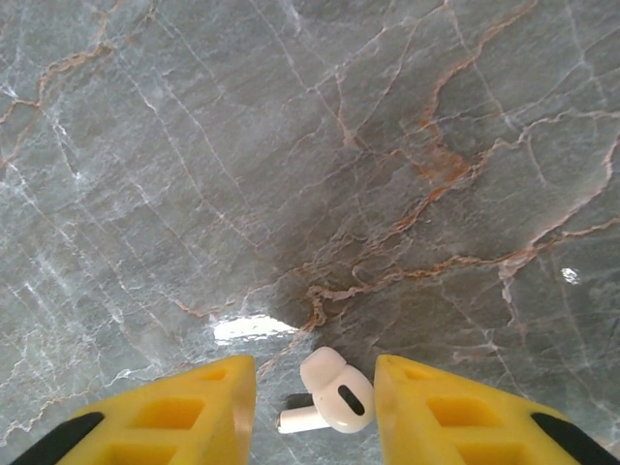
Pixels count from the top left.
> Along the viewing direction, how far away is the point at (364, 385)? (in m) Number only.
0.101
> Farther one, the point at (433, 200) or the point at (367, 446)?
point at (367, 446)
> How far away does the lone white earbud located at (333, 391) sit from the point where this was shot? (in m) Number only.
0.101
